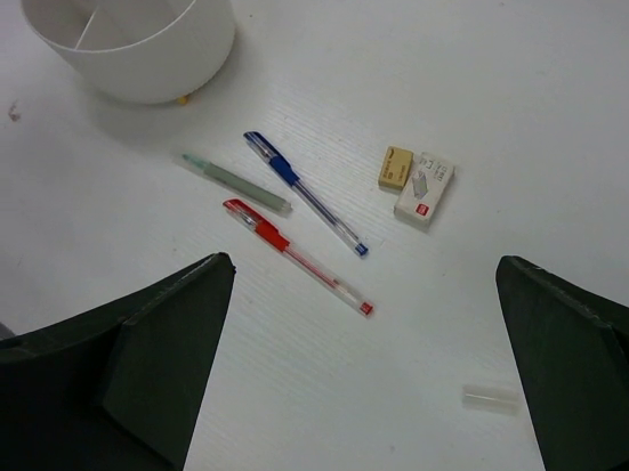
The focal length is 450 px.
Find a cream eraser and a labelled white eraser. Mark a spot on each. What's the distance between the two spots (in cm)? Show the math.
Cream eraser: pixel (396, 163), depth ≈ 36.7 cm
Labelled white eraser: pixel (417, 203), depth ≈ 35.2 cm
Gap across the image ≈ 3.6 cm
Depth gap = 36.7 - 35.2 = 1.5 cm
Straight-line distance = √(gap across the image² + depth gap²) = √(3.6² + 1.5²) = 3.9 cm
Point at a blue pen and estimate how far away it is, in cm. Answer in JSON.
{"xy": [265, 149], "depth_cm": 38.2}
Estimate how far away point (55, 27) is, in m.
0.35
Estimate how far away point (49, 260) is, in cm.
36.6
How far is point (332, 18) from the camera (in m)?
0.43
